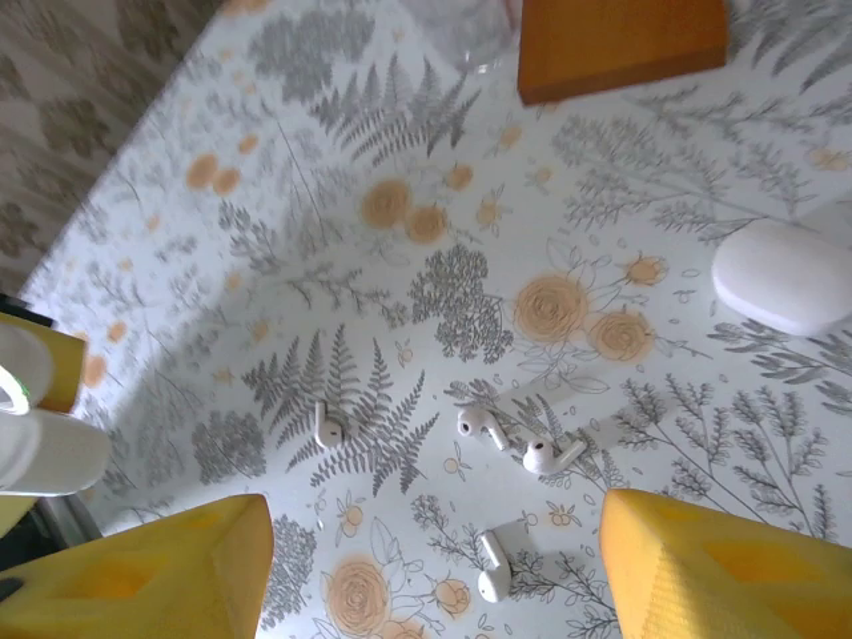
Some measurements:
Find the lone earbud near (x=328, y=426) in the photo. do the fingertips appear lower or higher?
Lower.
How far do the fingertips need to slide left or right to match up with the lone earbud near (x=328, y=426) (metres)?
Left: 0.063 metres.
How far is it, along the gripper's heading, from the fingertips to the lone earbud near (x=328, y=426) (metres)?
0.194 metres.
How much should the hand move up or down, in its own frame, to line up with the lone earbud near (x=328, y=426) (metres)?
Down: 0.125 metres.
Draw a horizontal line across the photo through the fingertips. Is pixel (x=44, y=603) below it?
Yes.
